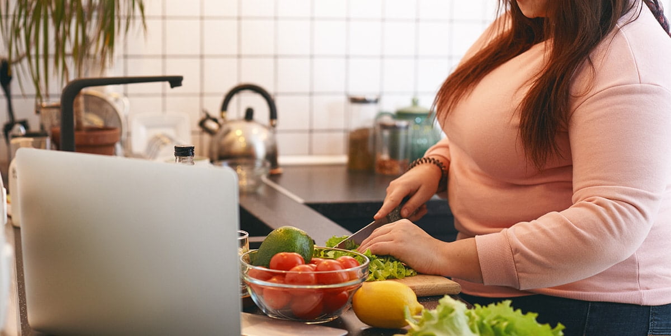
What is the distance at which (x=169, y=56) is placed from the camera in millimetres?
2439

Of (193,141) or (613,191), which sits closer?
(613,191)

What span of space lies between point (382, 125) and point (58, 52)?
3.43 feet

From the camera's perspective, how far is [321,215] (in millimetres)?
1786

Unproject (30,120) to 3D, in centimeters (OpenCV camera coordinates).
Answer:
(-101, -16, 238)

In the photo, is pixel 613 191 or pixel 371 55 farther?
pixel 371 55

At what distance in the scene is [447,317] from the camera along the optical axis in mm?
659

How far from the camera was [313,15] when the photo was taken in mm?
2527

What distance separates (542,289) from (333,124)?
1.60m

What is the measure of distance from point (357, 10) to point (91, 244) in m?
1.95

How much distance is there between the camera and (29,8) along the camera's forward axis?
1899 millimetres

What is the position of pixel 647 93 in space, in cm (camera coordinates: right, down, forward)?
(40, -10, 93)

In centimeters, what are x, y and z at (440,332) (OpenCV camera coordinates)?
(10, 15, 66)

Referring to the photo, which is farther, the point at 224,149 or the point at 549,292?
the point at 224,149

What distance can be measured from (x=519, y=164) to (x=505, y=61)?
0.20m

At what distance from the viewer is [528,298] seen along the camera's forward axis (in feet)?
3.57

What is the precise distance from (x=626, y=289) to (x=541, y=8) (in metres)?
0.43

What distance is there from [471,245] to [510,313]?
321mm

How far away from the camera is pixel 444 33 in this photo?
265cm

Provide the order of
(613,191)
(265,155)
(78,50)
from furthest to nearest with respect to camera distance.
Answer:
(265,155) > (78,50) > (613,191)

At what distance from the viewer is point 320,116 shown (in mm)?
2592

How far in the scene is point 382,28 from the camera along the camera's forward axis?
2.59 m

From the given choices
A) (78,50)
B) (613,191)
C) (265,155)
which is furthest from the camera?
(265,155)
